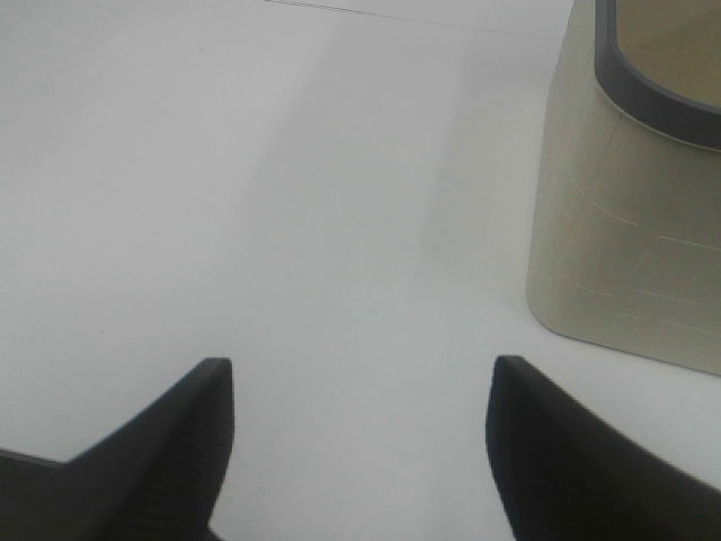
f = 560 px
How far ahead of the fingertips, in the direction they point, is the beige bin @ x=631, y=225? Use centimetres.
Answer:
approximately 18.7 centimetres
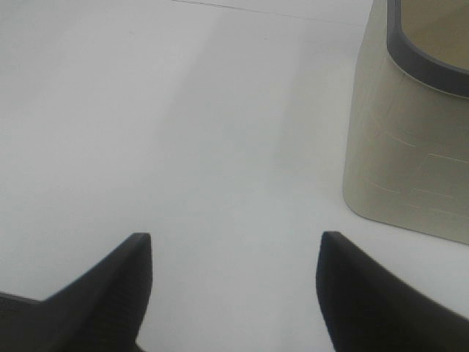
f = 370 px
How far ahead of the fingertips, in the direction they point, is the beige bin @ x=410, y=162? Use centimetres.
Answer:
approximately 19.4 centimetres
